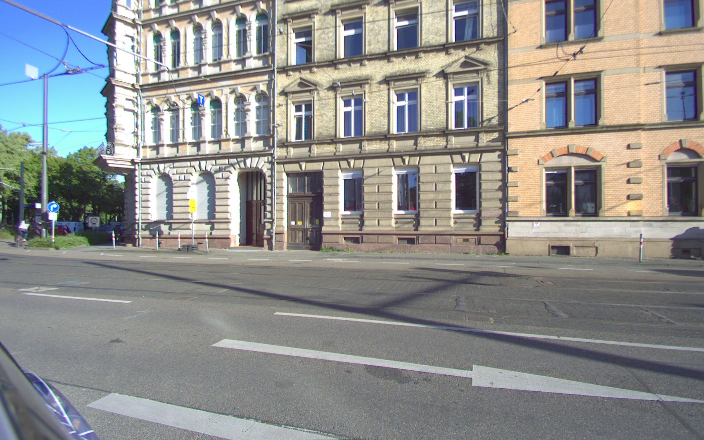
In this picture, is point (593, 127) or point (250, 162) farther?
point (250, 162)

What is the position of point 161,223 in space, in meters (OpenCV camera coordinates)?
(-10.69, 0.26, 21.10)

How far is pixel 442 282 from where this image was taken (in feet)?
30.0

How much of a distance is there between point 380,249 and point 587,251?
8.32m

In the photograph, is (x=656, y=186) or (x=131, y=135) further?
(x=131, y=135)

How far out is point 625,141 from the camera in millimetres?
14114

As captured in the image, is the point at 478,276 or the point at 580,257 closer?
the point at 478,276

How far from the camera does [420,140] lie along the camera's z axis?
16.6m

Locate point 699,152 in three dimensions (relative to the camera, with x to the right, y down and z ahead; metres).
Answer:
(13.10, -2.38, 13.58)

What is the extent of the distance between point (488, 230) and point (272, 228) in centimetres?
1029

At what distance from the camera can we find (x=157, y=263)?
14.3m

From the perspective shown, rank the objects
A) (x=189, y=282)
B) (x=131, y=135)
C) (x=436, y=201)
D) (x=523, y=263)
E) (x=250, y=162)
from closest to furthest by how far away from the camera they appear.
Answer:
(x=189, y=282), (x=523, y=263), (x=436, y=201), (x=250, y=162), (x=131, y=135)

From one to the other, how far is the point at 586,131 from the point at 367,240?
9.97 metres

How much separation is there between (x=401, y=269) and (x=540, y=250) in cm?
688

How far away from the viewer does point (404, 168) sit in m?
17.0

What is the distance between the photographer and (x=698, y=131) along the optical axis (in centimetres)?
1351

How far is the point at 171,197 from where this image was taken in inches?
817

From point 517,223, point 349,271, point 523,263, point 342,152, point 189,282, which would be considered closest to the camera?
point 189,282

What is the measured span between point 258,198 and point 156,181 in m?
6.26

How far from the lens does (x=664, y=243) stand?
1372 cm

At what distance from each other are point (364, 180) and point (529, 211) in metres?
7.19

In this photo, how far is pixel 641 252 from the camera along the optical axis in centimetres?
1381

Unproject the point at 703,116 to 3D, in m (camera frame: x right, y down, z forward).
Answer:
(13.24, -3.68, 13.58)
